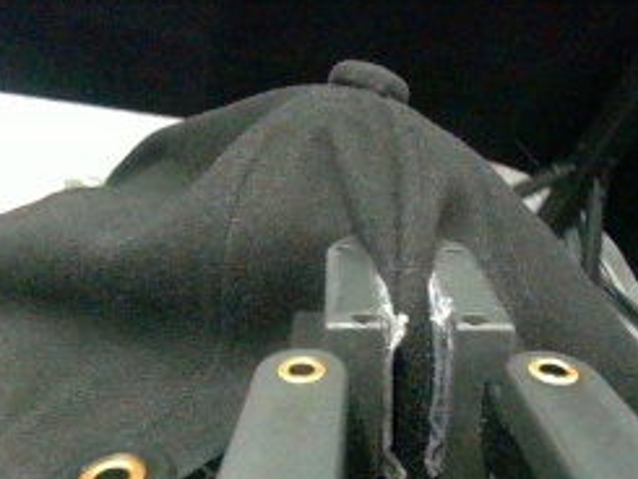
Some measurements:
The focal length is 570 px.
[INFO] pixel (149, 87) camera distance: 1.4 meters
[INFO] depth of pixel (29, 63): 1.4 meters
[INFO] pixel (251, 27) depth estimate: 1.3 meters
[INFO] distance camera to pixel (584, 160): 1.5 meters
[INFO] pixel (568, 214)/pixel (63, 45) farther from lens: pixel (568, 214)
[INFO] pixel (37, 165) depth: 1.5 meters
